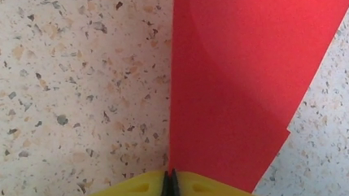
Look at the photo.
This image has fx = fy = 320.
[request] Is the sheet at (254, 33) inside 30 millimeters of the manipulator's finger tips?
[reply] No.
